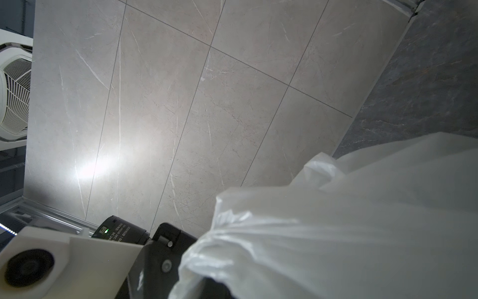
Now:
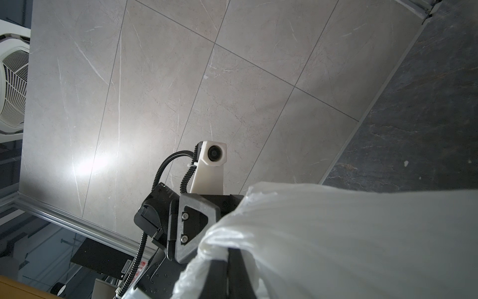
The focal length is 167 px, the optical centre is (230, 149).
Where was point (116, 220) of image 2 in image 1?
hidden
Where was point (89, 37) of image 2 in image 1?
[89, 43]
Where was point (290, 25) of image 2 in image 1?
[282, 27]
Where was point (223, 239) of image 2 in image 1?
moved
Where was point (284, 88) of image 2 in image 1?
[278, 87]
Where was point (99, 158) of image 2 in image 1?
[101, 161]
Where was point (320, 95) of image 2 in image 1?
[313, 93]
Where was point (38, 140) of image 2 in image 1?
[41, 145]
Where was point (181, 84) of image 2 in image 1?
[179, 86]
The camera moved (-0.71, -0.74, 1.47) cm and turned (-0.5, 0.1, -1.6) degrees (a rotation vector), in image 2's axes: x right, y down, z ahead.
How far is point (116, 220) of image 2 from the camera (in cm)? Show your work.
Same point in image 1: hidden, so can't triangulate
Depth by eye: about 62.8 cm
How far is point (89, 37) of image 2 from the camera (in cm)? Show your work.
Same point in image 1: (89, 43)
Lens distortion: small, but non-square pixels can throw off triangulation
Depth by eye: about 47.0 cm
